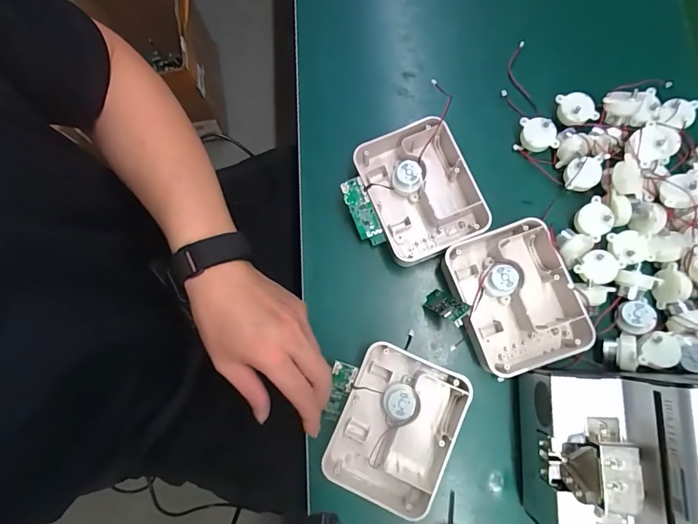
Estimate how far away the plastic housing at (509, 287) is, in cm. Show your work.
Edges: (490, 231), (545, 365)
Real span ≈ 13.7 cm
Span in the image = √((545 - 490)² + (365 - 231)²) = 145 px
Focal length ≈ 410 px
Distance = focal length · real span / span in the image = 410 · 13.7 / 145 = 38.7 cm
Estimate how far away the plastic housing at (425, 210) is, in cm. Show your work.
Edges: (388, 133), (441, 253)
Real span ≈ 13.4 cm
Span in the image = √((441 - 388)² + (253 - 133)²) = 131 px
Distance = focal length · real span / span in the image = 410 · 13.4 / 131 = 41.9 cm
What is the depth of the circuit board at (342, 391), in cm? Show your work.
Edges: (346, 363), (327, 420)
Real span ≈ 5.5 cm
Span in the image = √((346 - 327)² + (420 - 363)²) = 60 px
Distance = focal length · real span / span in the image = 410 · 5.5 / 60 = 37.6 cm
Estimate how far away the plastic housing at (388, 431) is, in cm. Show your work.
Edges: (426, 360), (369, 501)
Real span ≈ 14.0 cm
Span in the image = √((426 - 369)² + (501 - 360)²) = 152 px
Distance = focal length · real span / span in the image = 410 · 14.0 / 152 = 37.8 cm
